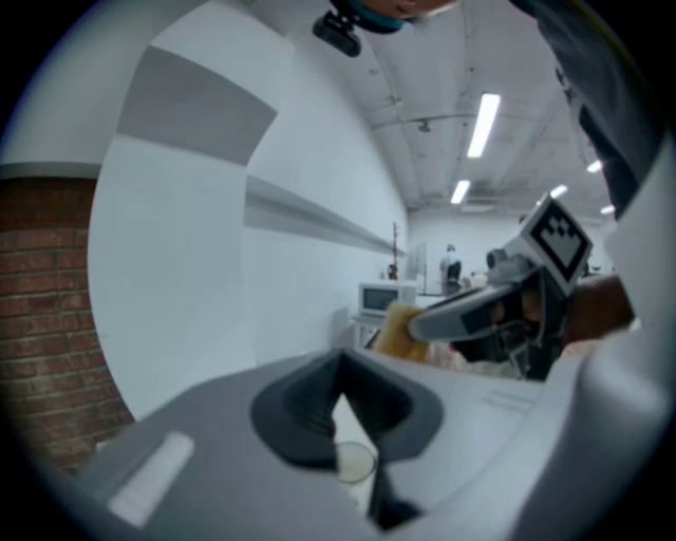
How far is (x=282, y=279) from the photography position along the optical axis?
0.807 m

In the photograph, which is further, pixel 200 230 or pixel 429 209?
pixel 429 209

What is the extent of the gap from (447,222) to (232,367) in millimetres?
5678

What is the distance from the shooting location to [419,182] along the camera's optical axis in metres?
3.503

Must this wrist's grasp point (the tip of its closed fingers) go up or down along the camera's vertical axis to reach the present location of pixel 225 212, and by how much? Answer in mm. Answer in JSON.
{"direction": "up", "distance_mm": 217}

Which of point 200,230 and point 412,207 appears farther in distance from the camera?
point 412,207

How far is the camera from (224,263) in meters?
0.392

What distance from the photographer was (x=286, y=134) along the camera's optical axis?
0.588 metres

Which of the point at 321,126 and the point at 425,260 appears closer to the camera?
the point at 321,126

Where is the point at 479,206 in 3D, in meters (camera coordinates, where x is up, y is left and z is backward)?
(1.817, -4.010, -3.499)

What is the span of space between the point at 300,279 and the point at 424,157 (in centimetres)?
345.0

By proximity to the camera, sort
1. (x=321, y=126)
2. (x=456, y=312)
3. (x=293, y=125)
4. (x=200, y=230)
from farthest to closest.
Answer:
(x=321, y=126) > (x=293, y=125) > (x=200, y=230) > (x=456, y=312)

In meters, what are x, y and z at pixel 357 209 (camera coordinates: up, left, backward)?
(0.510, -0.158, -1.290)

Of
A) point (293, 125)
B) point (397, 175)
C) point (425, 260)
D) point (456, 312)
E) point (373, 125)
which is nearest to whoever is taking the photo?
point (456, 312)

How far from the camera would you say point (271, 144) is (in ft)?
1.732

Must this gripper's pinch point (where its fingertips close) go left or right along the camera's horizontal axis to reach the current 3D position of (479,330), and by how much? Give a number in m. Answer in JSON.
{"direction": "right", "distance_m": 0.101}

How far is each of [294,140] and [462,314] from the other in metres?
0.908

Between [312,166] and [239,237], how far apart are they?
58.9 cm

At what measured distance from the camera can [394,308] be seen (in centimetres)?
15.2

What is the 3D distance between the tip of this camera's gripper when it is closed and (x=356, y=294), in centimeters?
156.1

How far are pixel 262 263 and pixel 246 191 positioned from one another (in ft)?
1.080

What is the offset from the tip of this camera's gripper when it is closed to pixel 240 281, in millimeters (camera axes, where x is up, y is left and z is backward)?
(18, 305, -324)

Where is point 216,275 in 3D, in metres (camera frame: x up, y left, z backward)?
(-0.015, 0.335, -0.371)

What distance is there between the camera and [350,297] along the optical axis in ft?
4.949

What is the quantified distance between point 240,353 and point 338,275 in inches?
38.34

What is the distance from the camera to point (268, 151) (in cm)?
52.0

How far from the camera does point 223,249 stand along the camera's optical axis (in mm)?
387
